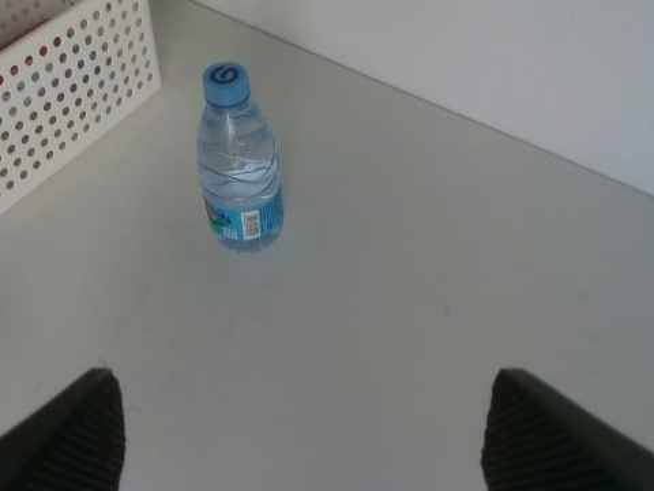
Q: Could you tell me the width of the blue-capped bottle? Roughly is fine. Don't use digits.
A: six centimetres
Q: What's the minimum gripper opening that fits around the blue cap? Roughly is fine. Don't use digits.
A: three centimetres
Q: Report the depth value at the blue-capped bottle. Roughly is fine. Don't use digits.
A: forty-four centimetres
